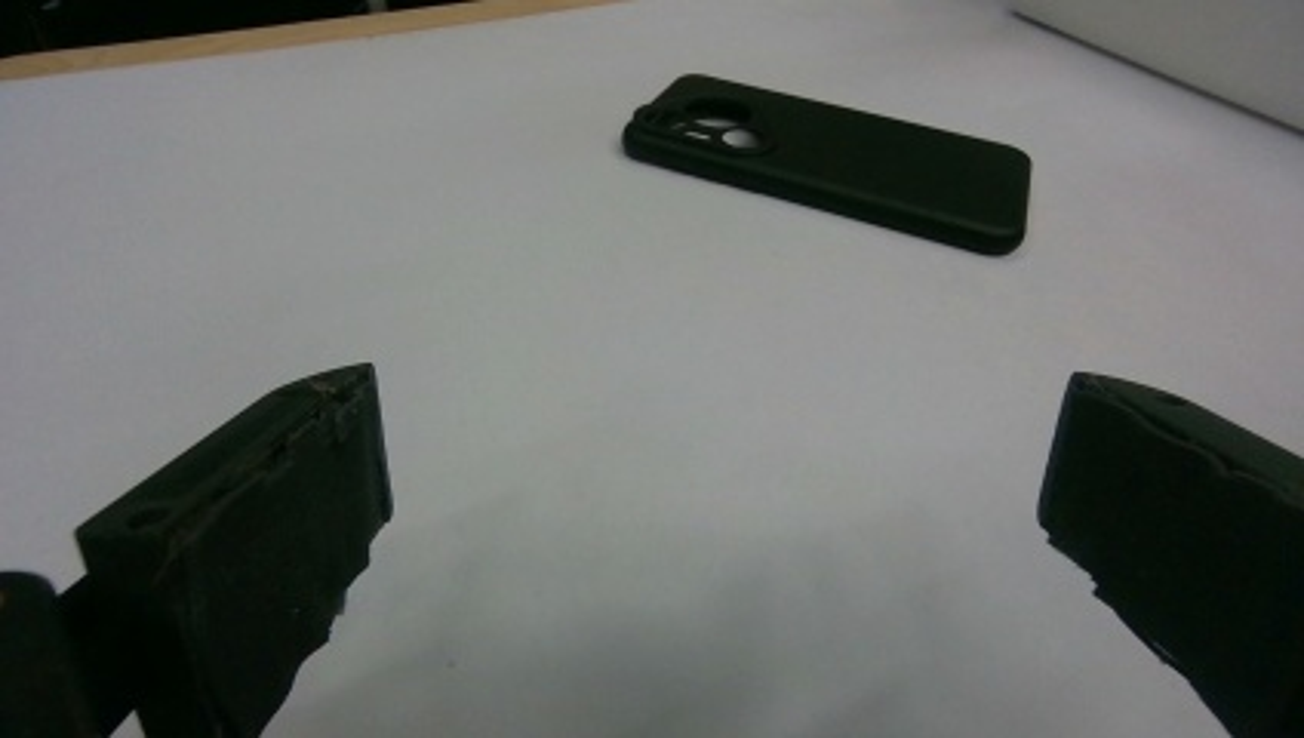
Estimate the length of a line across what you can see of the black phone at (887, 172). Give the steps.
Real size ≈ 16.3 cm
Edge pixels: (638, 110), (1025, 207)
Apparent size = sqrt((1025 - 638)^2 + (207 - 110)^2) = 399 px
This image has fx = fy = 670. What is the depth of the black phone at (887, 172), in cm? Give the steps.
Depth = focal length * real size / apparent size = 670 * 16.3 / 399 = 27.4 cm
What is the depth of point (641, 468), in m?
0.175
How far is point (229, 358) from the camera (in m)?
0.196
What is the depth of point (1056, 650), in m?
0.146
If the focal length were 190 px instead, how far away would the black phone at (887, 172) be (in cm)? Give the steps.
Depth = focal length * real size / apparent size = 190 * 16.3 / 399 = 7.8 cm
